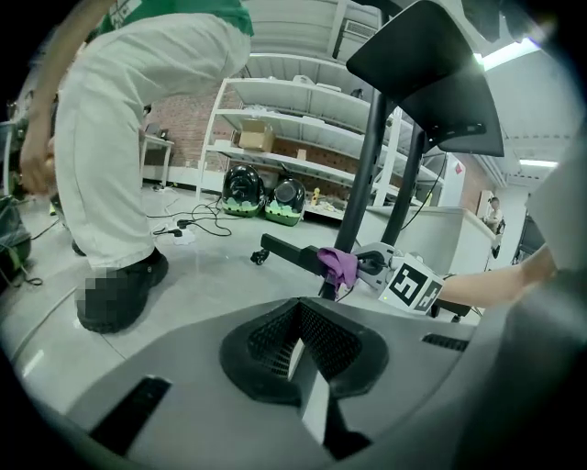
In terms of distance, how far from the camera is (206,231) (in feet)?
2.201

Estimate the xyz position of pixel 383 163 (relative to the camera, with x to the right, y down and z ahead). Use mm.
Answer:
(1216, -937, 1609)

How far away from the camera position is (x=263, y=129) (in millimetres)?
1046

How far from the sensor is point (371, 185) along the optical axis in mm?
308

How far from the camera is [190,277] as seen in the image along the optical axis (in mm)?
347

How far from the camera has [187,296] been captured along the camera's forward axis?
0.287m

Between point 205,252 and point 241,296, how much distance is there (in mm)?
271

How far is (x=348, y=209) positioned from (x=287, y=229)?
75.7cm

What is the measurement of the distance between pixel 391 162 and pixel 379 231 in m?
0.899

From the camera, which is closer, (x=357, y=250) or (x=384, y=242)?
(x=357, y=250)

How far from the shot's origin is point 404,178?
1.203 feet

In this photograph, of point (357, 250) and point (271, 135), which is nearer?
point (357, 250)

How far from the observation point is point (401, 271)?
19.2 cm

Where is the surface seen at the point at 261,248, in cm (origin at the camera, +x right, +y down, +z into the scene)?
(-16.3, 8.0, 66.0)

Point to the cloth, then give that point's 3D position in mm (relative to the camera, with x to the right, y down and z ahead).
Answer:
(339, 266), at (98, 77, 294)

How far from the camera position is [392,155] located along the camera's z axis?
1180mm

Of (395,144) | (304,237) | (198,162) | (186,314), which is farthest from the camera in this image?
(198,162)

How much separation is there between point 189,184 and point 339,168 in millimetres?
2364
